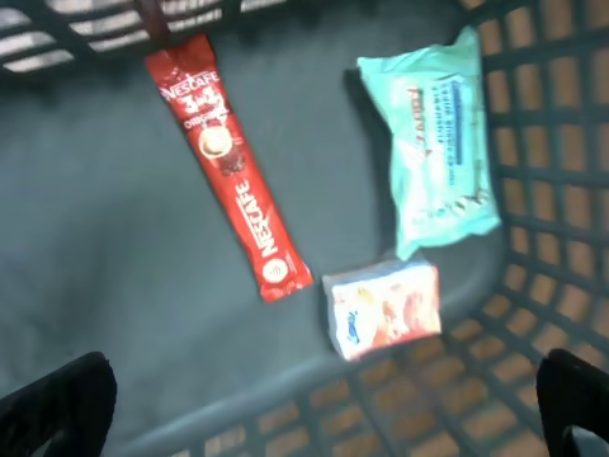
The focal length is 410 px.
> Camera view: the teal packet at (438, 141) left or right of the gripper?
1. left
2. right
2.
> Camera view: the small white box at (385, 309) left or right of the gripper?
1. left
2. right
2.
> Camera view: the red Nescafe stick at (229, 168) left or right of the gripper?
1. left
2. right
1.
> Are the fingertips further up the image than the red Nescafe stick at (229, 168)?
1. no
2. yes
1.
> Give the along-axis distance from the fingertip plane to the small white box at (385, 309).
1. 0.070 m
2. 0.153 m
2.
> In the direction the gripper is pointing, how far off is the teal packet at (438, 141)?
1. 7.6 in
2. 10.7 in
1.
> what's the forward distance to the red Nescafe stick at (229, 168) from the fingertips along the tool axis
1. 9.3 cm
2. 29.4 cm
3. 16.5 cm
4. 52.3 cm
3.
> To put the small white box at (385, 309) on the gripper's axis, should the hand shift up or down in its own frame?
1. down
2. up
1.
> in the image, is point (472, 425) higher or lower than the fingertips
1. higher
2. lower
2.
